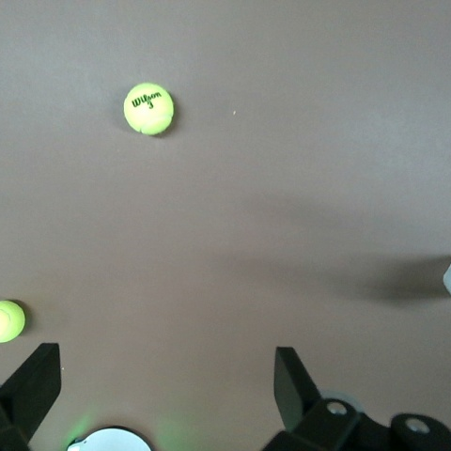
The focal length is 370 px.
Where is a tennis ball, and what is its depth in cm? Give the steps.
Location: (148, 103)
Endpoints: (148, 83), (148, 134)
Apparent size = 134 - 83 = 51 px
Actual size ≈ 6.7 cm
Distance = focal length · actual size / apparent size = 370 · 6.7 / 51 = 48.6 cm
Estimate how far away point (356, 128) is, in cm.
53.6
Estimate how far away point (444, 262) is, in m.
0.582
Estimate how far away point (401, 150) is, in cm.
54.2
